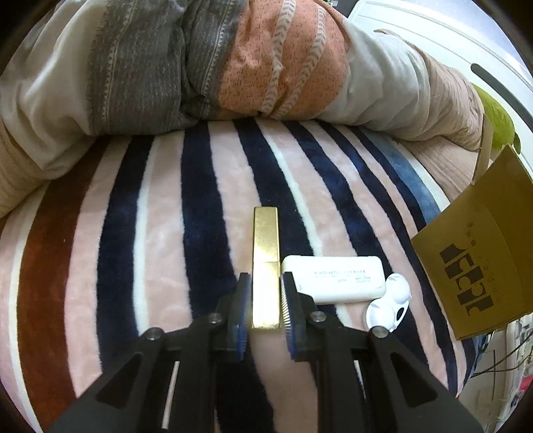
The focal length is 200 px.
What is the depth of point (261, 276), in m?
0.130
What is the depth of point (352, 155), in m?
0.261
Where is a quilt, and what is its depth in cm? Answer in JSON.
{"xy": [207, 60], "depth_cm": 15.0}
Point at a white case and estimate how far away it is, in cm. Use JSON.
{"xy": [336, 278], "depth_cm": 13.8}
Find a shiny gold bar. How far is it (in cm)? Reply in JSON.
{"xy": [265, 266], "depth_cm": 13.4}
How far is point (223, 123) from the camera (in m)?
0.242
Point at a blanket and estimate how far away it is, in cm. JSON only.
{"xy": [160, 233], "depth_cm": 13.9}
